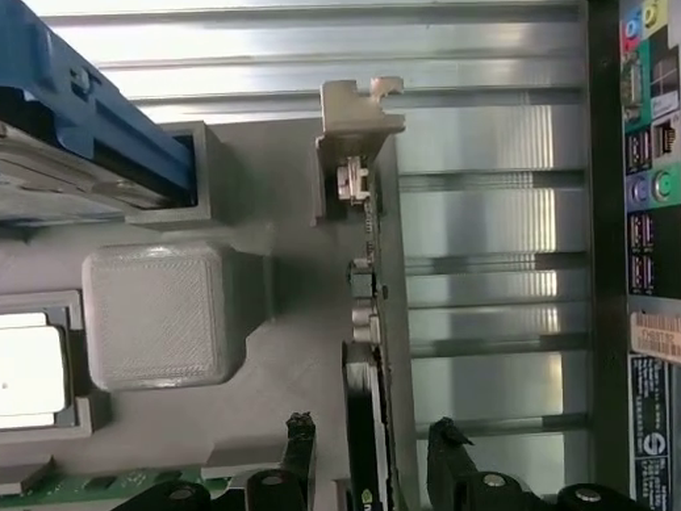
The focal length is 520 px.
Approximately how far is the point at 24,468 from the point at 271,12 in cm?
23.6

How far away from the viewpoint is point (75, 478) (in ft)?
0.747

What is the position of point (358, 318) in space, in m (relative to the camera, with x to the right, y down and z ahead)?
(0.006, 0.021, 0.169)

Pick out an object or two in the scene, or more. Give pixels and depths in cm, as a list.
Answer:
- gpu (367, 510): 16.4 cm

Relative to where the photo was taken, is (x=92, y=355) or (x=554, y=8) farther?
(x=554, y=8)

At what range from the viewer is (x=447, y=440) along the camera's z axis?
13.5 cm

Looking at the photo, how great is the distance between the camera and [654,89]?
0.683ft

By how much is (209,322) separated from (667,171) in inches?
7.50

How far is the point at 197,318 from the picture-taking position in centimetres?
9.8

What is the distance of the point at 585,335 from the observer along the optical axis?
0.244 metres

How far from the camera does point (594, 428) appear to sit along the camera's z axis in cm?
23.2

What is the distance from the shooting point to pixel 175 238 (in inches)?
9.34

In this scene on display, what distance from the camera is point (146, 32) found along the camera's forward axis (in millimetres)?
248

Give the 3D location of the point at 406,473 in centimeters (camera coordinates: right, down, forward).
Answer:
(3.1, 10.3, 23.9)

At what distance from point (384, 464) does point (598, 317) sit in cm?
12.9

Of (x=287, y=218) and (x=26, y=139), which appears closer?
(x=26, y=139)

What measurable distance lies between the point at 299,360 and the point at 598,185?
15.7cm
